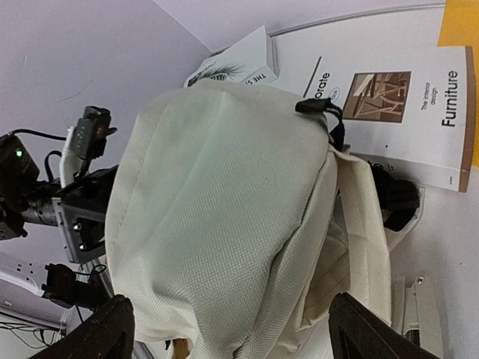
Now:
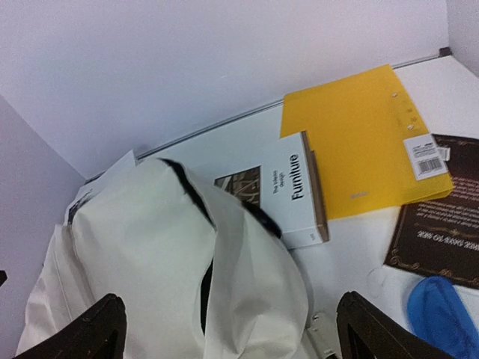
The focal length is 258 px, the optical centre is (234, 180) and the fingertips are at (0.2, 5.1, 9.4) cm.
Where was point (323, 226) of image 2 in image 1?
[466, 173]
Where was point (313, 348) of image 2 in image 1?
[402, 313]
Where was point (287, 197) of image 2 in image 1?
[436, 120]
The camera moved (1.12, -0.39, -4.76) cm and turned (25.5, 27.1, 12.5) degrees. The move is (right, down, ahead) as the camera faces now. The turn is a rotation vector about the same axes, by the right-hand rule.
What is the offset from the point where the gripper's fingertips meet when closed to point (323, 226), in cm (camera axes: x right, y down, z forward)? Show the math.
In image 1: (466, 173)
Lens distortion: too large to triangulate
Estimated depth ≈ 26.8 cm
Right of the camera ≈ 9.8 cm
Down from the camera ≈ 5.1 cm
From the fingertips = (right, down, depth) - fingertips = (9.8, 5.1, 26.8) - (0.2, 5.1, 9.4) = (9.6, 0.0, 17.4) cm
Between the fingers? no
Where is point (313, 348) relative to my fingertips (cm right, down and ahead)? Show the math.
In image 1: (402, 313)
Lens distortion: too large to triangulate
Estimated depth ≈ 20.5 cm
Right of the camera ≈ 7.7 cm
Down from the camera ≈ 16.3 cm
From the fingertips = (right, down, depth) - fingertips = (7.7, 16.3, 20.5) - (0.2, 5.1, 9.4) = (7.5, 11.2, 11.1) cm
Between the fingers? no
